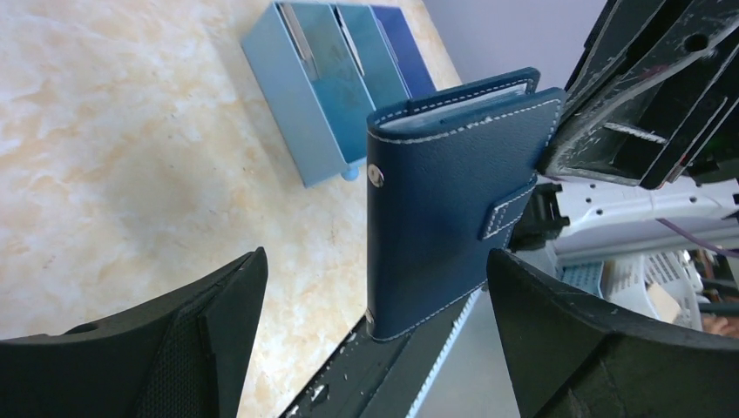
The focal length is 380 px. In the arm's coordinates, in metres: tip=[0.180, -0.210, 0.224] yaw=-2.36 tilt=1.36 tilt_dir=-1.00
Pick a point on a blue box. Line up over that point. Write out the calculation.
Blue box: pixel (355, 74)
Spot straight below the gripper: (375, 257)
Offset right in the image ~ 0.097 m (measured in the arm's xy plane; from this camera angle, the point appears left of the landing spot)
Offset up in the image ~ 0.246 m
Image right, in the arm's axes = (cos(yaw), sin(yaw)) = (cos(-2.36), sin(-2.36)) = (-0.710, -0.704)
Image up, in the arm's axes = (-sin(yaw), cos(yaw)) = (0.704, -0.710)
Move = offset right * image right + offset up * image up = 0.097 * (-0.710, -0.704) + 0.246 * (0.704, -0.710) = (0.104, -0.243) m
New position = tip + move = (0.180, -0.210) + (0.104, -0.243) = (0.284, -0.453) m
Length of the move = sqrt(0.104**2 + (-0.243)**2) = 0.264 m
Lined up before moving (within 0.02 m)? 0.264 >= 0.02, so no
